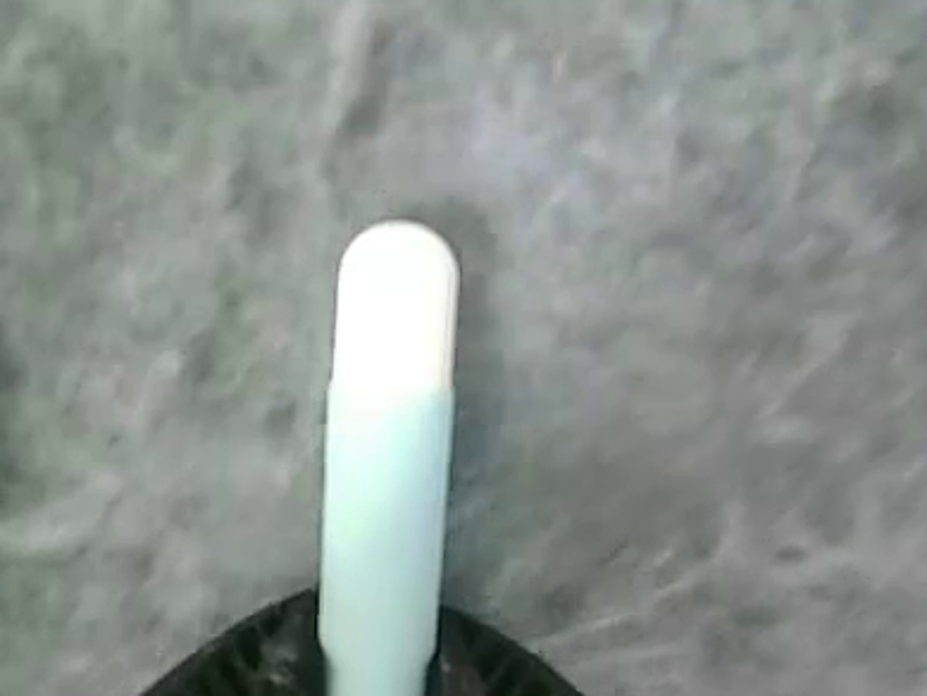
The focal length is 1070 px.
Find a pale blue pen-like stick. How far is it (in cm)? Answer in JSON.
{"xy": [394, 308], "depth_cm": 10.0}
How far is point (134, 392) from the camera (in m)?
0.11
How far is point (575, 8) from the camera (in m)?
0.10
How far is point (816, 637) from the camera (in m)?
0.12
